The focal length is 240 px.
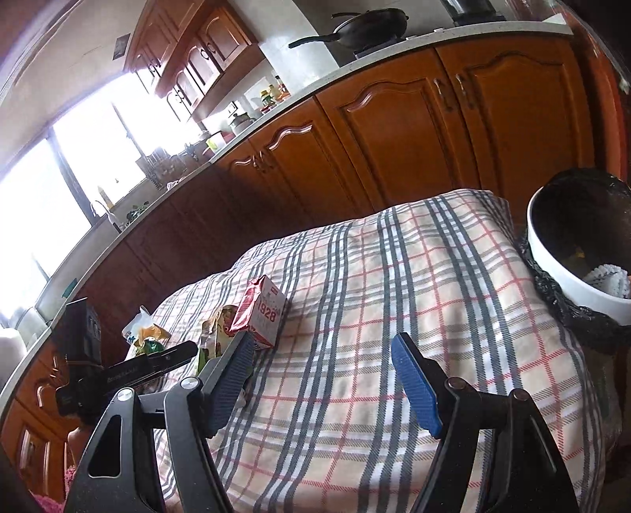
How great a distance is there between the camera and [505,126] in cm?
44.8

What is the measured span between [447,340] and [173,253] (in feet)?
4.56

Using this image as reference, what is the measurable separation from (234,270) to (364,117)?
63.4cm

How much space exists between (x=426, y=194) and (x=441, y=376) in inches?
33.08

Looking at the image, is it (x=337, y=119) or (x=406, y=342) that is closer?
(x=406, y=342)

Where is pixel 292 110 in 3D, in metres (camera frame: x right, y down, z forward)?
(-0.109, -0.615, 0.792)

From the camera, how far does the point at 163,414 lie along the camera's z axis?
6.1 cm

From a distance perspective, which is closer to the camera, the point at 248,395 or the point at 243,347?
the point at 243,347

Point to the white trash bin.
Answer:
[568, 276]

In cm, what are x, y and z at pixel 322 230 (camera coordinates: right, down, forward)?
(0.4, -9.6, 58.3)

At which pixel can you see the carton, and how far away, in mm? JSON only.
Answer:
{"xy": [262, 312], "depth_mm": 279}

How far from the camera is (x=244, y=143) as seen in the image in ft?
3.43

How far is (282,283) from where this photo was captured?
36.3 cm

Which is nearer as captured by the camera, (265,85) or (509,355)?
(509,355)

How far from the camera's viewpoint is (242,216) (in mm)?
1475

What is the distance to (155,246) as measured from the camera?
1116 mm

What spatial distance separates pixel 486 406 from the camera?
0.06m

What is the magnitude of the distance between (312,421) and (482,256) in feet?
0.73

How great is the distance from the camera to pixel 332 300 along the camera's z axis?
0.28m
